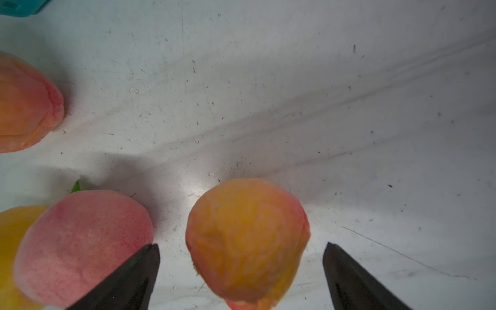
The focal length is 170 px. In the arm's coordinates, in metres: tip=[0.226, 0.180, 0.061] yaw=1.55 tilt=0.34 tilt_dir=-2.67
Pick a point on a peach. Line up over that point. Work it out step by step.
Peach: pixel (248, 226)
Going straight down, the gripper lands at: (243, 254)
Offset right in the image: about 0.005 m
Offset up in the image: about 0.021 m
Image right, in the arm's axes = (cos(yaw), sin(yaw)) = (cos(1.55), sin(1.55)) = (0.021, 1.000)
Image up, in the arm's axes = (-sin(yaw), cos(yaw)) = (-1.000, 0.021)
Move = offset right * image right + offset up * image up = 0.005 * (0.021, 1.000) + 0.021 * (-1.000, 0.021) = (-0.021, 0.005) m
New position = tip + move = (0.226, 0.180) + (-0.021, 0.005) = (0.205, 0.185) m
Length of the move = sqrt((-0.021)^2 + 0.005^2) = 0.022 m
Lined up before moving (within 0.02 m)? 0.022 >= 0.02, so no
